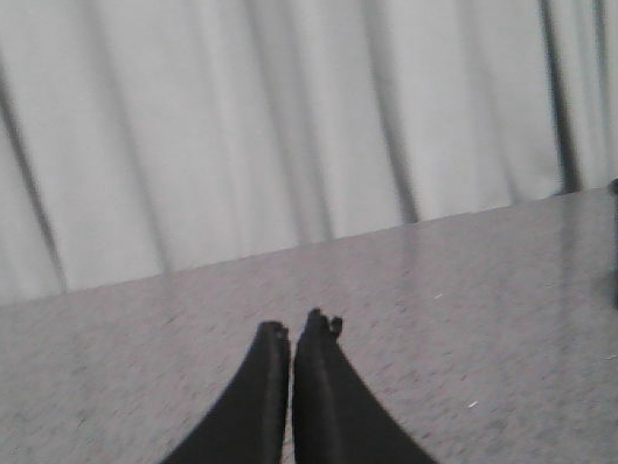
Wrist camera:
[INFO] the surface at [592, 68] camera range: 29.2 inches
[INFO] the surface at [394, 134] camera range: 27.5 inches
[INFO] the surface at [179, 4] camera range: 22.9 inches
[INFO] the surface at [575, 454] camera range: 12.6 inches
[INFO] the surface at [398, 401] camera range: 14.9 inches
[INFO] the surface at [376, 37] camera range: 25.8 inches
